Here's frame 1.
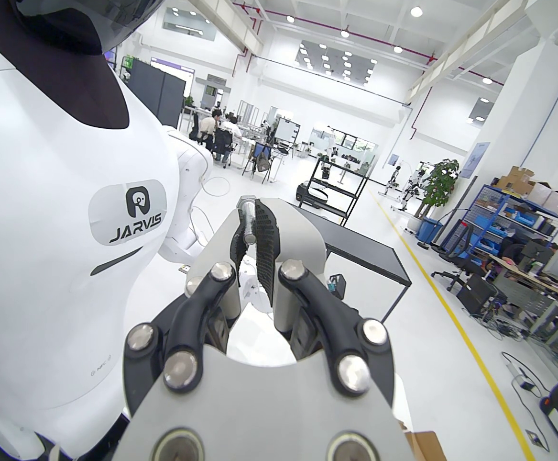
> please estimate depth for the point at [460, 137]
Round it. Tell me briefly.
Around 5.9 m.
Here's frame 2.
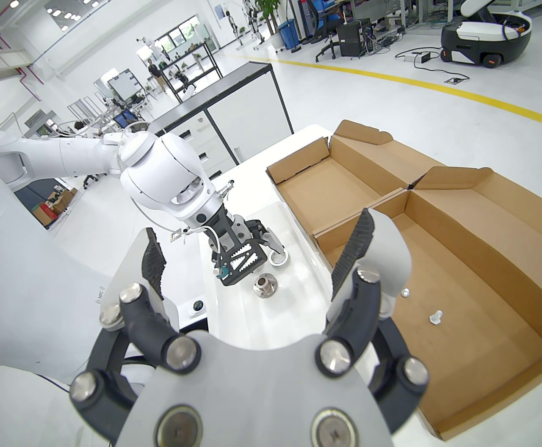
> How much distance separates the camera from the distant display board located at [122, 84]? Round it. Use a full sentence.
The camera is 4.3 m from the distant display board located at [122, 84].
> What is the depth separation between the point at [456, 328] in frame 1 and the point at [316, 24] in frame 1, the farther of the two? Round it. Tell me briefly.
Approximately 3.0 m.
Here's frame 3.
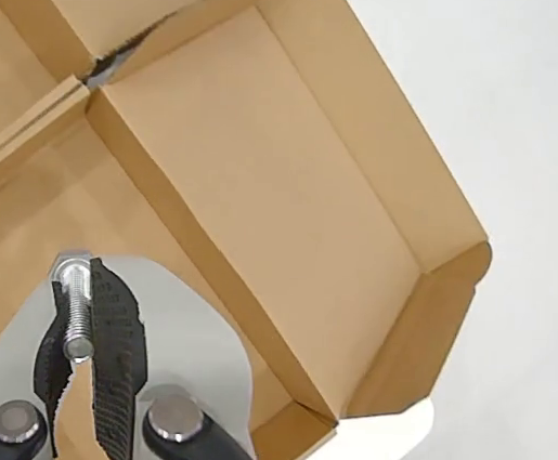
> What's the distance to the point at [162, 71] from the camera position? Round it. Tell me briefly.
The camera is 0.4 m from the point at [162, 71].
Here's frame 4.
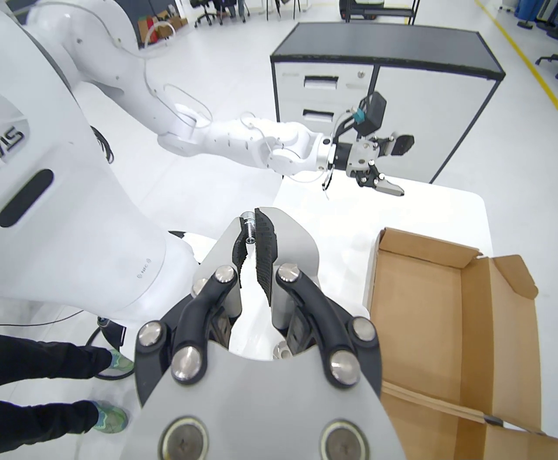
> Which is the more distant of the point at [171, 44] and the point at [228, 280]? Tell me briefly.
The point at [171, 44] is farther.
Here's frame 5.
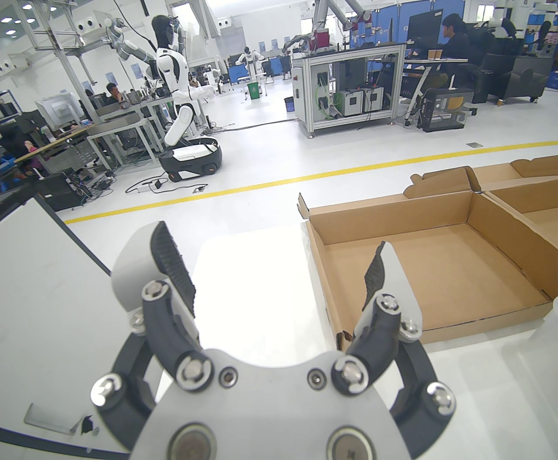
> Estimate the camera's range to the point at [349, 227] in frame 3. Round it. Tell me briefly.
Around 0.5 m.
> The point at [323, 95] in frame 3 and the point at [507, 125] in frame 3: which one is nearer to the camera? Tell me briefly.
Going with the point at [323, 95] in frame 3.
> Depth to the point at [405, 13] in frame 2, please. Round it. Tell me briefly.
Approximately 2.7 m.
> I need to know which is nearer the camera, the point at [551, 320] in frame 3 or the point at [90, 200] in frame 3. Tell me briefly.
That would be the point at [90, 200] in frame 3.
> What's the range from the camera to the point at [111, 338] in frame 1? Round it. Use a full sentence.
The camera is 0.4 m from the point at [111, 338] in frame 1.
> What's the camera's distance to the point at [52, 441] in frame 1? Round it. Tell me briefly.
It's about 0.3 m away.
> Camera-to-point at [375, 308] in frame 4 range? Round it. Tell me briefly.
About 0.5 m from the camera.
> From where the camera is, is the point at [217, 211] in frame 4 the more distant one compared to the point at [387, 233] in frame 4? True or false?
true
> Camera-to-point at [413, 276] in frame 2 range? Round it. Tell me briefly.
I'd estimate 0.4 m.
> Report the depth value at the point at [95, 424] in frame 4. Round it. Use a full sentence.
The camera is 0.9 m from the point at [95, 424] in frame 4.
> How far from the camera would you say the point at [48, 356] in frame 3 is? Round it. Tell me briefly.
That's 0.1 m.
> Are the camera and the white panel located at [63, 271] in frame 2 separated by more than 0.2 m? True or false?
true
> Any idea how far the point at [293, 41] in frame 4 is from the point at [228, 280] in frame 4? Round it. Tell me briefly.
The distance is about 1.0 m.
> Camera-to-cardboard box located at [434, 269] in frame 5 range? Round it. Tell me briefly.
Maybe 0.3 m.
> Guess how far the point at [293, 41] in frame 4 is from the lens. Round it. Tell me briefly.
It's 0.8 m away.
